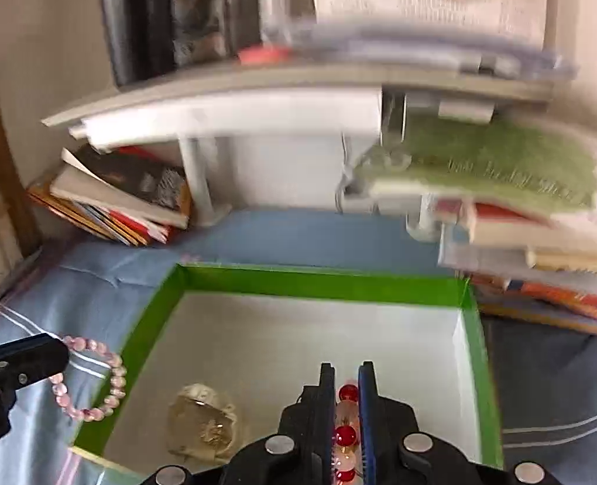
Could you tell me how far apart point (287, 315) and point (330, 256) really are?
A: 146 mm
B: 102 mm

A

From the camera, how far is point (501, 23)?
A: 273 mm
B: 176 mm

A

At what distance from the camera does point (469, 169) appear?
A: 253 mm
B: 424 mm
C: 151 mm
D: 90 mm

A

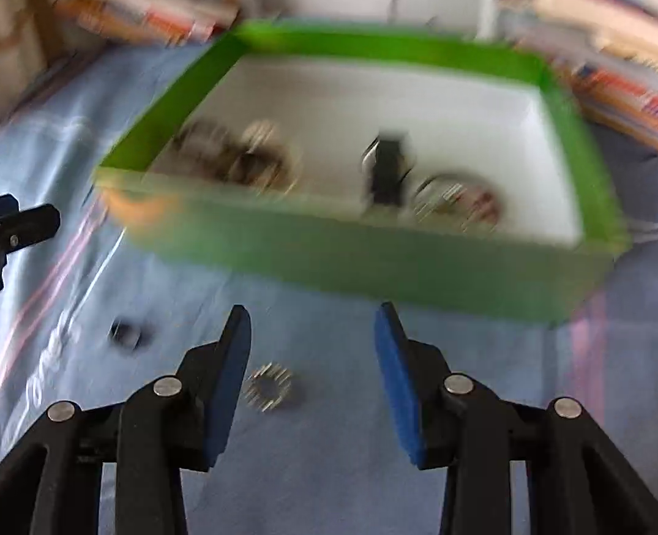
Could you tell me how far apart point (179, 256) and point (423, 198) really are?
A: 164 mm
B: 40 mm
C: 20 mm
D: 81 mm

A

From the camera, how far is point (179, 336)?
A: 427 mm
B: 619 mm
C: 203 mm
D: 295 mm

C

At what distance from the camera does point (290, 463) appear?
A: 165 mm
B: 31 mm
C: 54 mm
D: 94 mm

A

